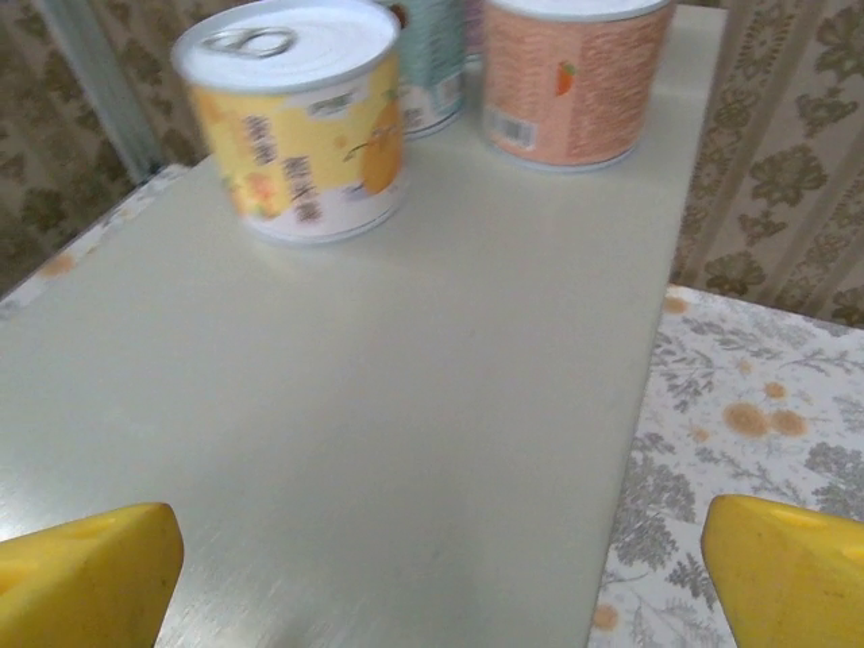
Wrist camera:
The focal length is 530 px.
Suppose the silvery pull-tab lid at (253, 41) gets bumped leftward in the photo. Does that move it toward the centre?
no
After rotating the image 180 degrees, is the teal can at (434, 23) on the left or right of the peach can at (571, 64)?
right
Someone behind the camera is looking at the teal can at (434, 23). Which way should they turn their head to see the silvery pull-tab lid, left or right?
left
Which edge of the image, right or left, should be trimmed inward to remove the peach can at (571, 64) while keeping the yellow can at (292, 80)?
right
